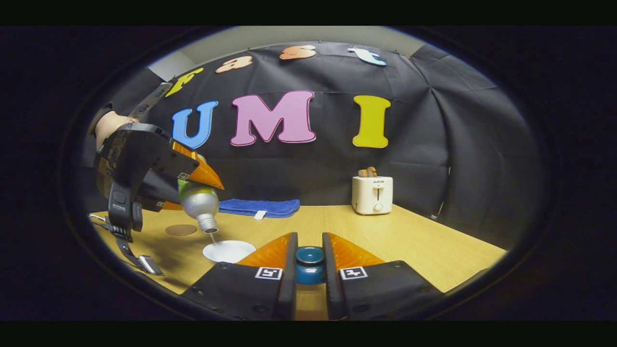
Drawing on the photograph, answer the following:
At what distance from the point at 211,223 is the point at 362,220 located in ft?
1.338

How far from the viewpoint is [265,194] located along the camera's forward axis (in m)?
0.639

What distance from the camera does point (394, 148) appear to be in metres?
0.548

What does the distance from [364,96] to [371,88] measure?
72mm

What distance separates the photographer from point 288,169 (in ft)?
1.985

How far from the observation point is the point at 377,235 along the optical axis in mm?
300

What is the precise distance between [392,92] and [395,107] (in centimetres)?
10.0

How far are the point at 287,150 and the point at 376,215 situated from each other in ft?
1.462

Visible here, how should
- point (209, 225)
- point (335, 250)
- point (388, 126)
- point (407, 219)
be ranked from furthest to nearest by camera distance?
point (388, 126)
point (407, 219)
point (209, 225)
point (335, 250)

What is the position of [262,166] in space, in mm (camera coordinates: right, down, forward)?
(-198, -90, 598)

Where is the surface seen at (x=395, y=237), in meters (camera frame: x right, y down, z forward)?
(0.203, 0.139, 0.270)

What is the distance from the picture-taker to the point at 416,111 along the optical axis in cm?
45.2

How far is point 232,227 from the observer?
0.354 metres

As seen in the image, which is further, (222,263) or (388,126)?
(388,126)

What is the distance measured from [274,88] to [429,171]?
0.831m

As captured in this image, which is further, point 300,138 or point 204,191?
point 300,138

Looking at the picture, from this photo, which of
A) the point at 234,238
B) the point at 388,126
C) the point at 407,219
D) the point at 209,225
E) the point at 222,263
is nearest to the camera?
the point at 222,263

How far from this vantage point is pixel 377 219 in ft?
1.354

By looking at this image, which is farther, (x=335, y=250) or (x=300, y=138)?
(x=300, y=138)

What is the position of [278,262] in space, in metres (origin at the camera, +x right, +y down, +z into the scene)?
(-0.021, 0.060, 0.085)

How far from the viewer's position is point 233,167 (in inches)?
23.36

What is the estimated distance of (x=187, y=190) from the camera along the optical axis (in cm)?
15.9

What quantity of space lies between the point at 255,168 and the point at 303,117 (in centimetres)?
32.0
